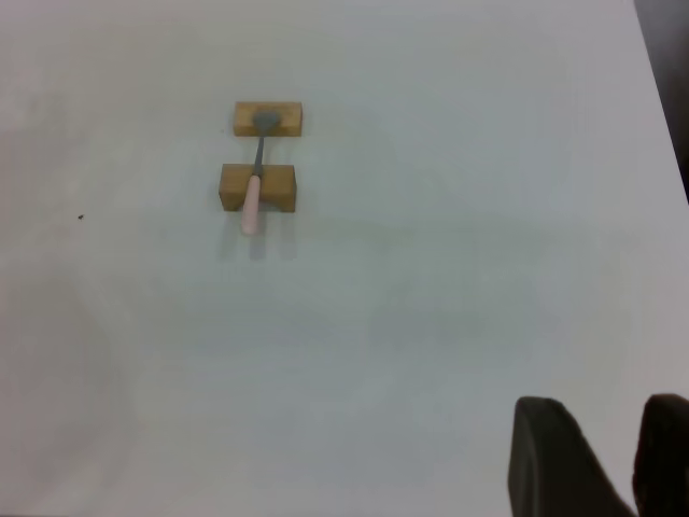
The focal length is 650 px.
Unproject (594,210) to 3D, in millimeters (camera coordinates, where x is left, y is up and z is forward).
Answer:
(-219, 46, 564)

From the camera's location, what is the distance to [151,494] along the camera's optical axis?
44.9 cm

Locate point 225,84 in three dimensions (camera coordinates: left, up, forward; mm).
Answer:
(109, 174, 636)

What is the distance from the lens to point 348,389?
485 millimetres

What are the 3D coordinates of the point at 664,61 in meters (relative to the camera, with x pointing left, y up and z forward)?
(-0.422, 0.262, 0.856)

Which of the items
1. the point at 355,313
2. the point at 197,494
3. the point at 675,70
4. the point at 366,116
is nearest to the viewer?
the point at 197,494

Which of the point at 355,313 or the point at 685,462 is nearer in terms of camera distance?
the point at 685,462

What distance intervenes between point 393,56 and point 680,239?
314mm

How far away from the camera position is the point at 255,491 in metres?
0.450

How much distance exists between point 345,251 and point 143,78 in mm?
275

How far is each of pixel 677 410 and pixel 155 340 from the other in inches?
17.27

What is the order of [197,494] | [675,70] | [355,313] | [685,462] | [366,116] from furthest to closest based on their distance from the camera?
[675,70] → [366,116] → [355,313] → [197,494] → [685,462]

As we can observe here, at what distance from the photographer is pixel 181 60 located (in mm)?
651

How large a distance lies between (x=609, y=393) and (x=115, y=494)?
1.171 ft

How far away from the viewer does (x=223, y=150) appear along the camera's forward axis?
1.956 feet

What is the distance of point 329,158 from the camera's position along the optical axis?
1.942 ft

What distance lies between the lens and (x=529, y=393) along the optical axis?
0.484 meters

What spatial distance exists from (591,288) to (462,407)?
149 millimetres

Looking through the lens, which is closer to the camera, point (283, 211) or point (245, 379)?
point (245, 379)

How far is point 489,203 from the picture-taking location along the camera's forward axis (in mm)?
568

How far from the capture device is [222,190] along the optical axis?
21.30 inches

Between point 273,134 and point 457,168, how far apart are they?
16.9cm

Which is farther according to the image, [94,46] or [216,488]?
[94,46]
